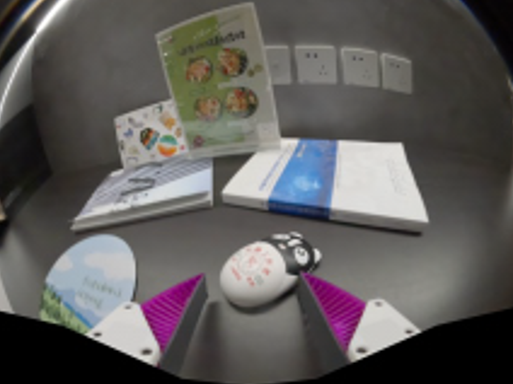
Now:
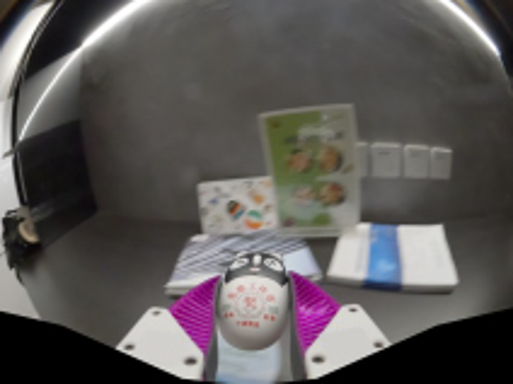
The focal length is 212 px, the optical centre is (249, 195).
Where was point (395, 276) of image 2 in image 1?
[319, 198]
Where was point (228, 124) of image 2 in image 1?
[139, 54]
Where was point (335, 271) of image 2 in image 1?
[232, 189]
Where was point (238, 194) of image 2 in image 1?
[150, 121]
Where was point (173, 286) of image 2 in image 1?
[78, 220]
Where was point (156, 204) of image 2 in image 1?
[90, 150]
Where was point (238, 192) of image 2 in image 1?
[150, 118]
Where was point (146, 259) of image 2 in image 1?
[72, 203]
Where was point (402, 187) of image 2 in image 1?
[343, 96]
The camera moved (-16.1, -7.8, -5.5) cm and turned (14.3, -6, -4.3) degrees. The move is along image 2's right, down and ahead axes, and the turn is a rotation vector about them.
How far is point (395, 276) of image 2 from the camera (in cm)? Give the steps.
Match in image 1: (319, 198)
Lens distortion: too large to triangulate
Estimated depth ~ 30.7 cm
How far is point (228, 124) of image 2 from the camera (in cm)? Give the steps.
Match in image 1: (139, 54)
Lens distortion: too large to triangulate
Estimated depth ~ 56.9 cm
